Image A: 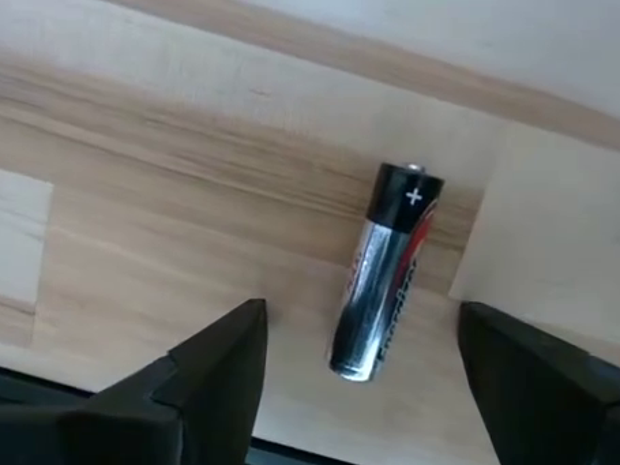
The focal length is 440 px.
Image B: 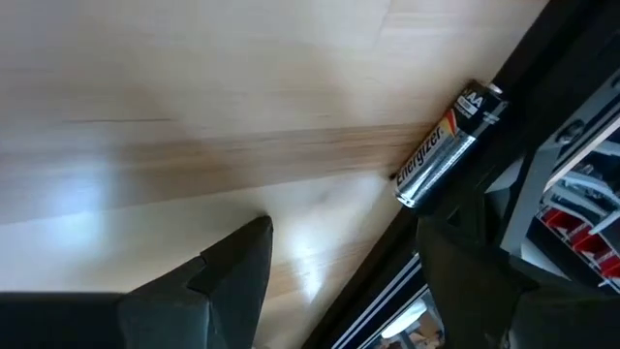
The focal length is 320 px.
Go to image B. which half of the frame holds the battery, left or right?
right

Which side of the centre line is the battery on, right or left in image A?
right

